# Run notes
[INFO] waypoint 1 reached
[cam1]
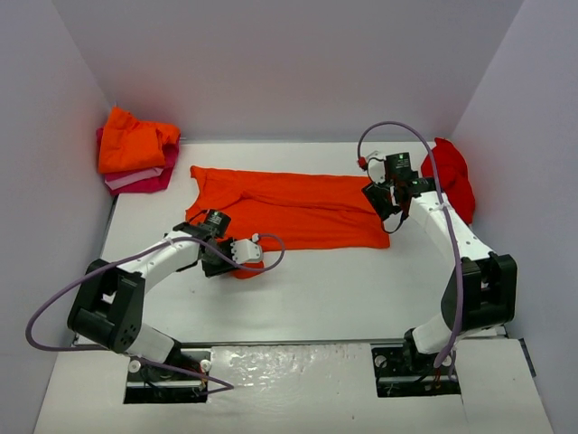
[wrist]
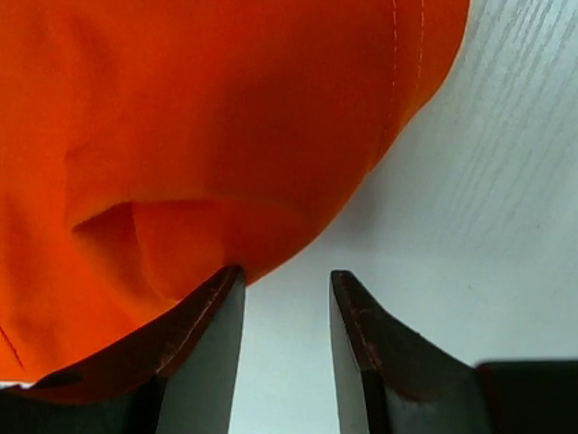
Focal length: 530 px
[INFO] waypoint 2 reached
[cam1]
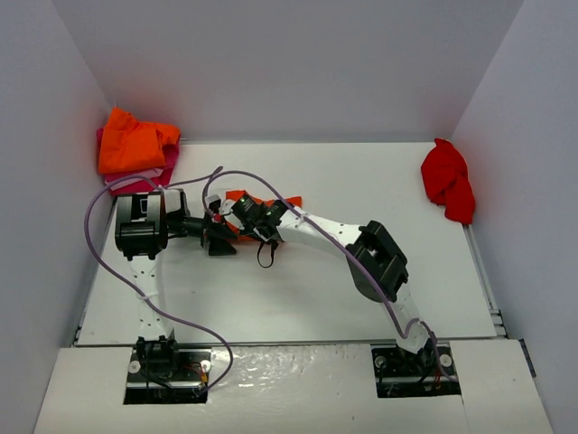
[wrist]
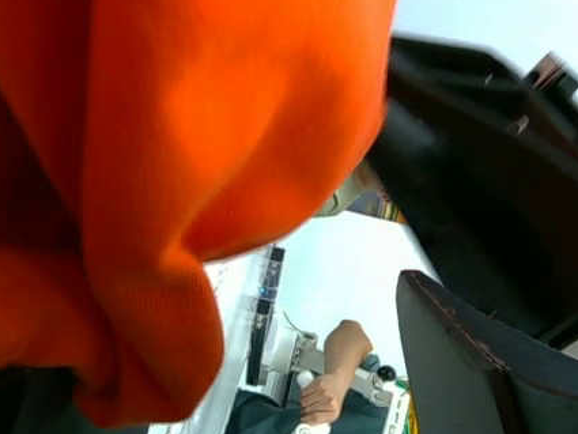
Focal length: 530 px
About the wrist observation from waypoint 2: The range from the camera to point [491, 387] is 7.4 centimeters.
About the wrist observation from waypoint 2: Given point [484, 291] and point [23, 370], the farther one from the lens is point [484, 291].
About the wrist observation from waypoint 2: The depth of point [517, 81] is 19.6 centimeters.
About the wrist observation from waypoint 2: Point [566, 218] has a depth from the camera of 15.1 centimeters.
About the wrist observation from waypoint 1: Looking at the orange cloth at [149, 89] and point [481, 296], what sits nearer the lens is the orange cloth at [149, 89].
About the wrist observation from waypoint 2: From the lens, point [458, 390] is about 9.1 centimeters away.
